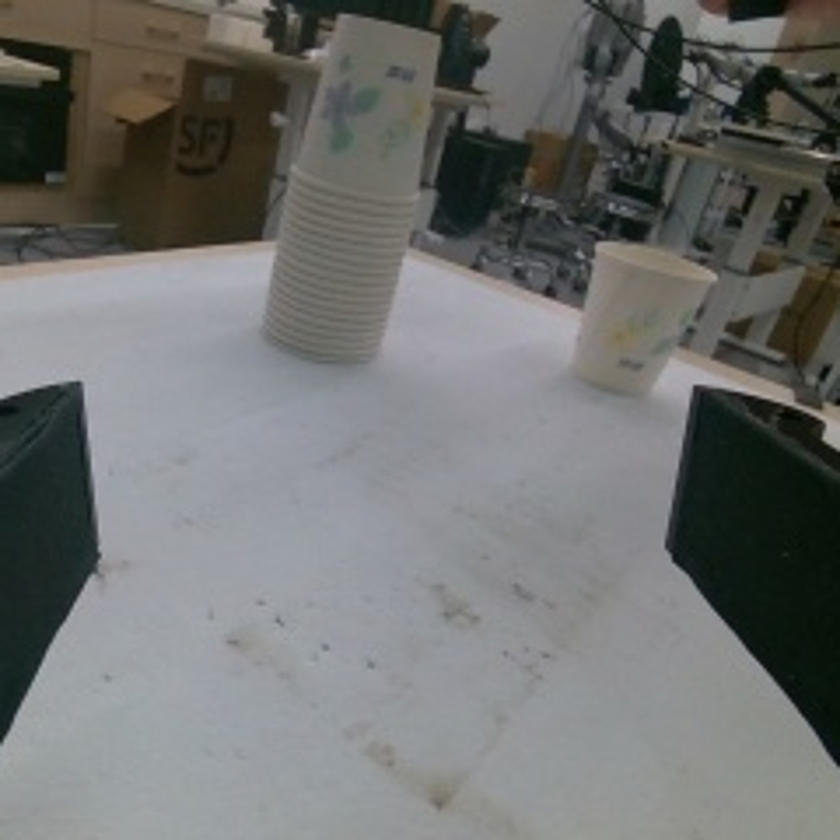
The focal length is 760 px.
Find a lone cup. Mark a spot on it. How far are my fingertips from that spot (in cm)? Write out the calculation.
Where the fingertips would meet: pixel (380, 469), depth ≈ 11.4 cm
Lone cup: pixel (638, 316), depth ≈ 45.2 cm
Ahead = object depth − fingertip depth = 45.2 − 11.4 = 33.8 cm
Right of the fingertips ≈ 18.3 cm
Down from the fingertips ≈ -6.9 cm
Straight-line distance = √(ahead² + right² + down²) = √(33.8² + 18.3² + (-6.9)²) = 39.1 cm
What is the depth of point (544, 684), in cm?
23.0
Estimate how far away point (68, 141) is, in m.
2.793
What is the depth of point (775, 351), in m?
3.111
